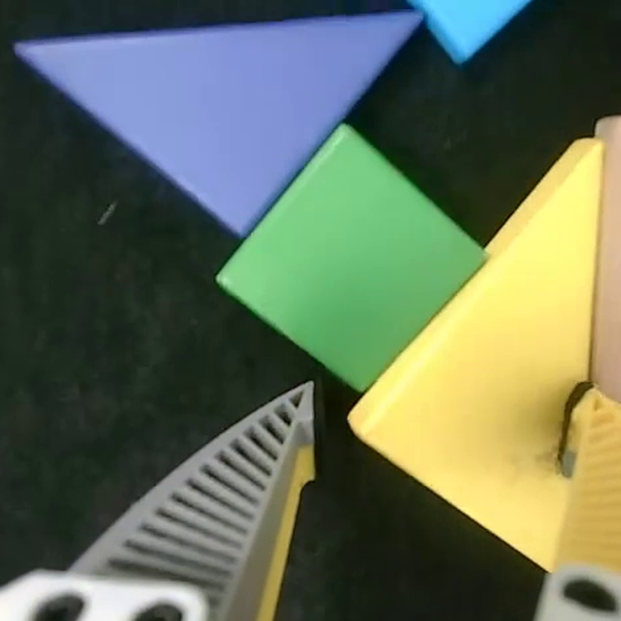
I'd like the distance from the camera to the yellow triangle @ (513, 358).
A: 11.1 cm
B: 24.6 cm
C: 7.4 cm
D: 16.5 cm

A: 11.1 cm

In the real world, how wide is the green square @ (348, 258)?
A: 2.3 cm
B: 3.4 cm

B: 3.4 cm

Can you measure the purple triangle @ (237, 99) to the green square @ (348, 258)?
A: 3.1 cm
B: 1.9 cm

A: 3.1 cm

